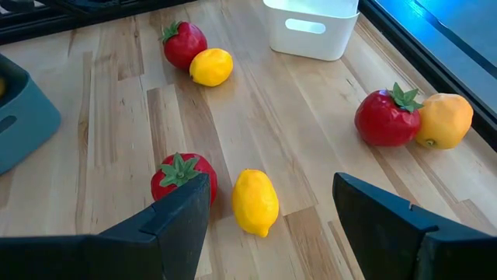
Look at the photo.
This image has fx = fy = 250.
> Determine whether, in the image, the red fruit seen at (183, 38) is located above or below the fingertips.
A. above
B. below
A.
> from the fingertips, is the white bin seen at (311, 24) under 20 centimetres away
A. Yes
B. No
B.
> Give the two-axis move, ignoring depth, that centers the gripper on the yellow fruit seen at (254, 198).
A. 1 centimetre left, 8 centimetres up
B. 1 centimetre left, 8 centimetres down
B.
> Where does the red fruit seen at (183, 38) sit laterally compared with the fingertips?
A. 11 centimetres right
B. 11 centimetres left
B.
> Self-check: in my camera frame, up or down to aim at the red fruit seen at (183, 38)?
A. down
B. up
B.
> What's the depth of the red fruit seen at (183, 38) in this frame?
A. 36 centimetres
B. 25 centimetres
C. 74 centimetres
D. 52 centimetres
A.
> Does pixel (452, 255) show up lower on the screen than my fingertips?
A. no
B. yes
B.
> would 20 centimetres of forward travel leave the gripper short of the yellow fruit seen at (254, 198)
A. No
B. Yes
A.
